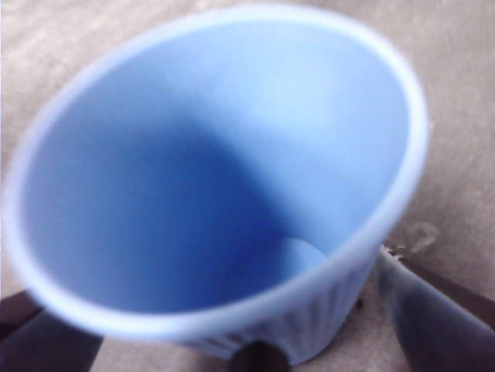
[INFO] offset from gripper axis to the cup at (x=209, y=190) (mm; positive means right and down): -17, -23
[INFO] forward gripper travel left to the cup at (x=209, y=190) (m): 0.008
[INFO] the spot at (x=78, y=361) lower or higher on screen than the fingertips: lower
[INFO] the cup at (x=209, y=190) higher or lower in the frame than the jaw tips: higher
